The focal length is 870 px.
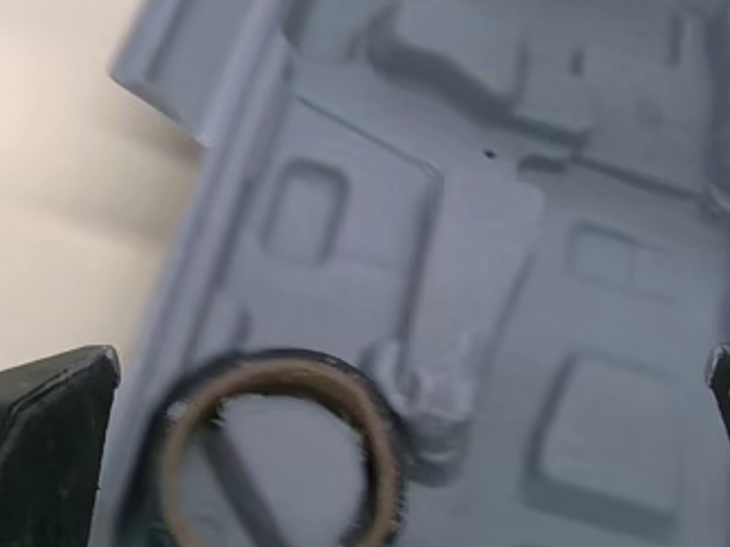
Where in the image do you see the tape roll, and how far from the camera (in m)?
(280,475), 0.139 m

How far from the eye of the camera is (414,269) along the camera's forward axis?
0.16m

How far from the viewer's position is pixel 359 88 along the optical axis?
7.07 inches

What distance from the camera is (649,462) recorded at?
15.6 centimetres

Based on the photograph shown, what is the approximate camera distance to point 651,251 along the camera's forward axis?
182 mm

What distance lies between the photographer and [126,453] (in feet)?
0.42

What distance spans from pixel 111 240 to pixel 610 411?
0.10 meters

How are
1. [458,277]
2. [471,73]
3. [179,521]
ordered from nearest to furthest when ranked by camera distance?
[179,521] → [458,277] → [471,73]

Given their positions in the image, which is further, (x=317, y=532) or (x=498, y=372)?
(x=498, y=372)

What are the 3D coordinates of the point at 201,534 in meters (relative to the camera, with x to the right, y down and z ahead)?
(-0.025, 0.040, 0.131)

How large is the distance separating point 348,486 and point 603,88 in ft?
0.35

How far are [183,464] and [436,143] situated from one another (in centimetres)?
8.3

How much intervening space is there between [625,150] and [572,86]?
18 mm

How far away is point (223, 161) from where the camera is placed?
0.15 meters

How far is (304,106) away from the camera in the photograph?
0.577ft

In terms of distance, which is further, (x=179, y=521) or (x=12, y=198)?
(x=12, y=198)

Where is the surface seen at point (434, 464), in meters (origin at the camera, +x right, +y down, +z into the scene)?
(0.012, 0.033, 0.147)

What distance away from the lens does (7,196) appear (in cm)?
16.4
